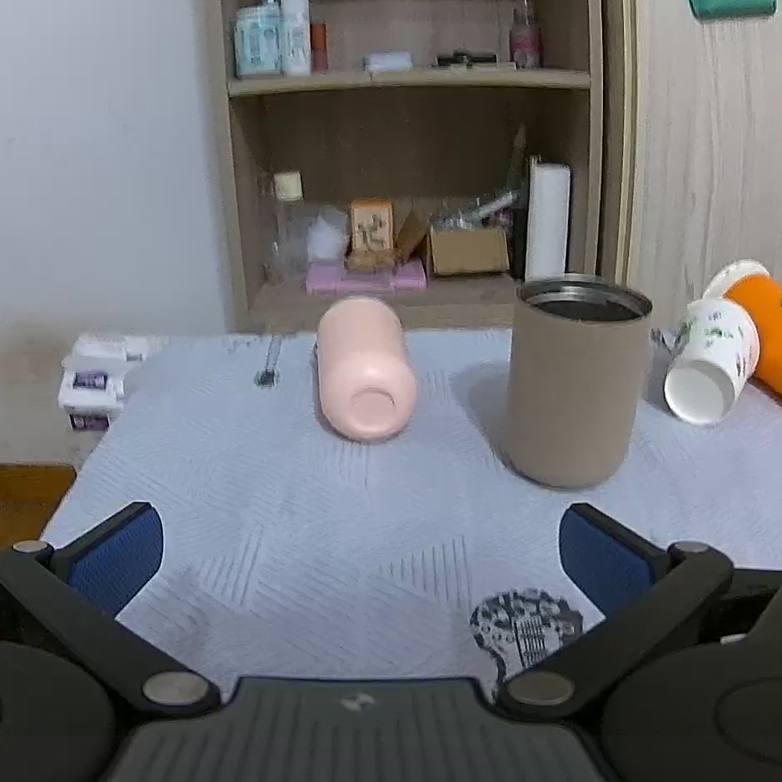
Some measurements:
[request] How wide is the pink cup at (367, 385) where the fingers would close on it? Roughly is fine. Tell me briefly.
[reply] 6 centimeters, roughly.
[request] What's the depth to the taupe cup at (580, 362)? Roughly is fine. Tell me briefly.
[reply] It's 29 centimeters away.
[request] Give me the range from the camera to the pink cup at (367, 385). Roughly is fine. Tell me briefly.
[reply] That's 37 centimeters.
